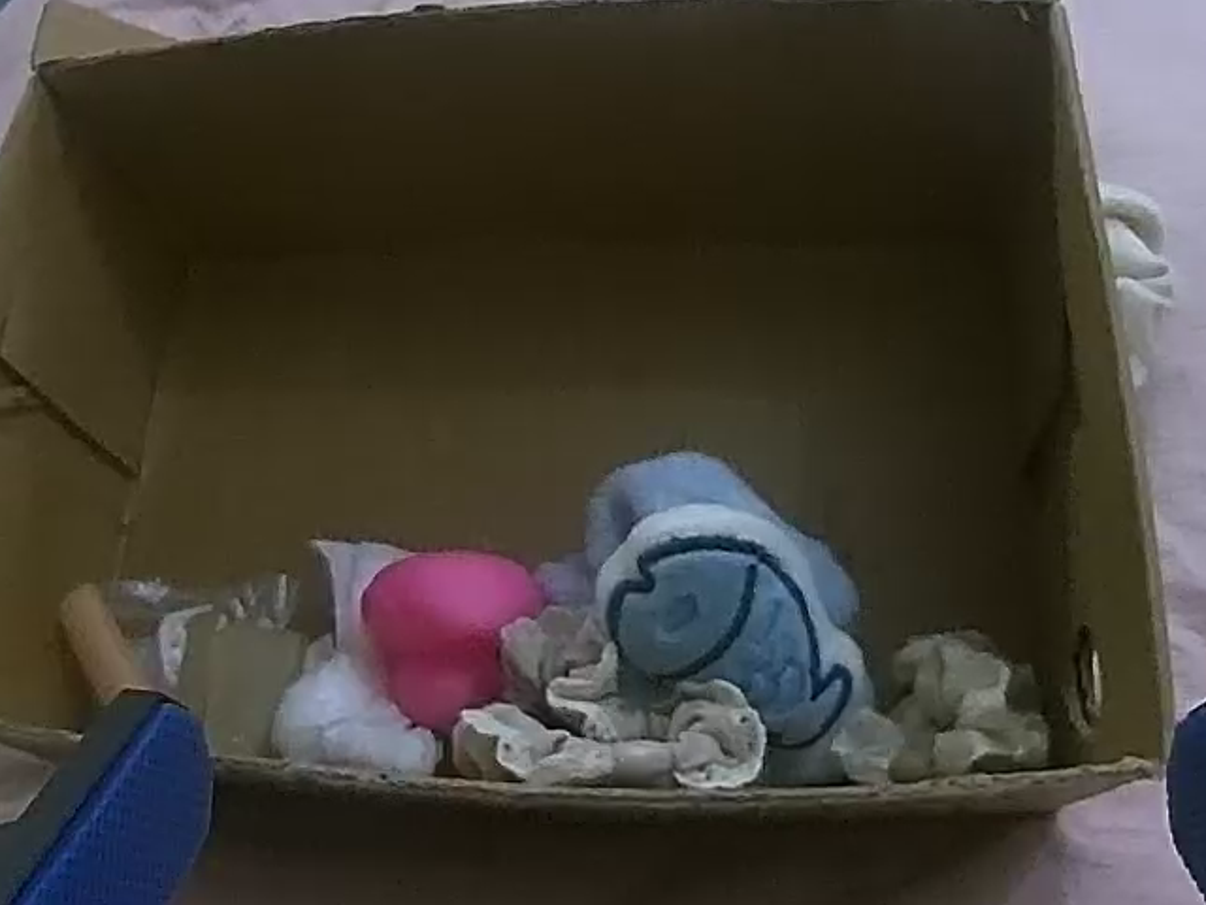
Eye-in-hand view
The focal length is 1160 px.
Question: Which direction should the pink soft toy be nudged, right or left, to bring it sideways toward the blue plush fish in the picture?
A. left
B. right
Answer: B

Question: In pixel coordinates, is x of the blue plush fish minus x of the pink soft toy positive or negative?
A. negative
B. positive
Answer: B

